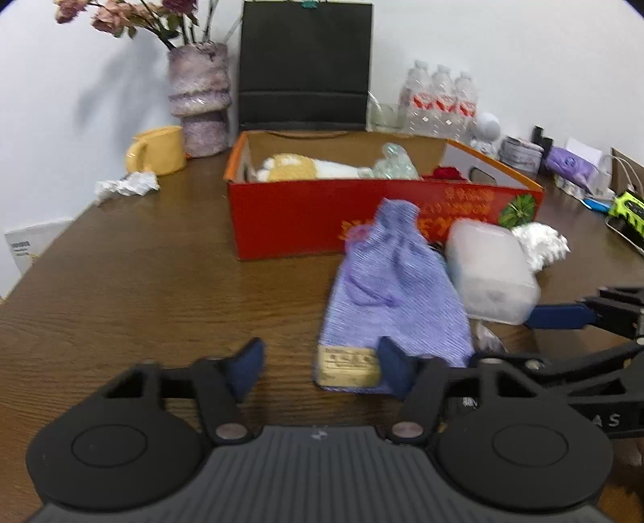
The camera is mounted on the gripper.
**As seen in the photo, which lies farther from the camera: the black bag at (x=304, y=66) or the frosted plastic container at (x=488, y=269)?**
the black bag

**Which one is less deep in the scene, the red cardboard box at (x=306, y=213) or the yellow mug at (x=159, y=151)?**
the red cardboard box

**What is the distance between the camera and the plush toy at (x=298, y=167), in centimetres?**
29.4 centimetres

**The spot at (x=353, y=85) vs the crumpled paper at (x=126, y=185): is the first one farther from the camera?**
yes

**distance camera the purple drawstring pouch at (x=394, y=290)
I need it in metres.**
0.188 metres

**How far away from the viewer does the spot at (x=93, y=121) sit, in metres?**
0.541 metres

